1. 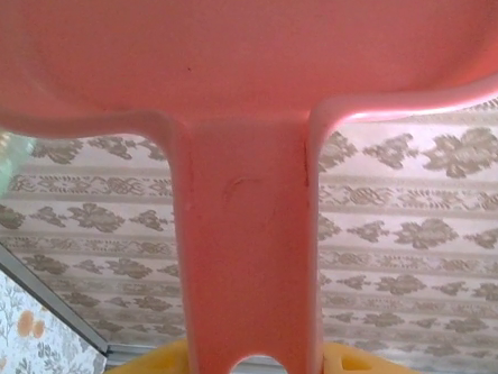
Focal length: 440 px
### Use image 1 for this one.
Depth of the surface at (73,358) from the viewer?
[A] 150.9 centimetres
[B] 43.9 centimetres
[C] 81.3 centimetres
C

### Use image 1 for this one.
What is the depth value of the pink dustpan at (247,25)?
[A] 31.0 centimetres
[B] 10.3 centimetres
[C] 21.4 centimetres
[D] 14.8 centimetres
B

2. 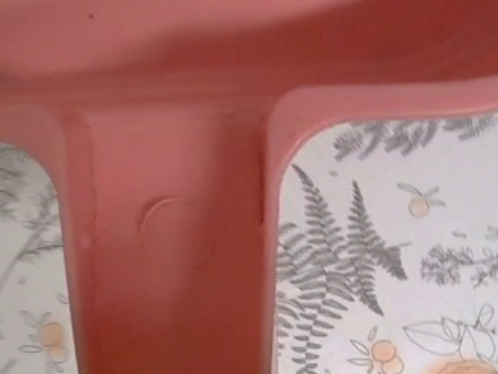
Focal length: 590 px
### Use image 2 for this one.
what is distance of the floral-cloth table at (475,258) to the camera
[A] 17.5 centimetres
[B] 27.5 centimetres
B

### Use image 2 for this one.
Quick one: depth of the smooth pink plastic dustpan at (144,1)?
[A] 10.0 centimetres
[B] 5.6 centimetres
A

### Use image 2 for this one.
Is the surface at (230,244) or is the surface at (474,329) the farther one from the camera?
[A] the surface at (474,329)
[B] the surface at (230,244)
A

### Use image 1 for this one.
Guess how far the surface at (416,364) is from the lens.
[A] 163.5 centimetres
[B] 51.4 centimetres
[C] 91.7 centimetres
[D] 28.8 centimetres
C

